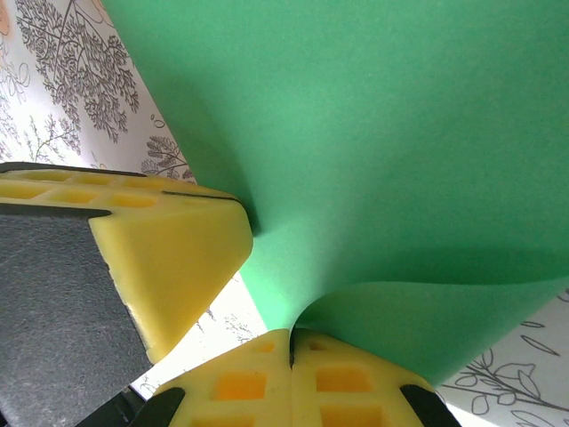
the paper at (373, 160) depth estimate ... 66 millimetres.
the point at (60, 78) distance to camera ... 143 millimetres.
distance the point at (266, 309) to the paper at (373, 160) ... 69 millimetres.
Distance (the point at (0, 305), the point at (479, 383)) ... 98 millimetres.
the point at (67, 118)-the point at (372, 73) closer to camera ... The point at (372, 73).
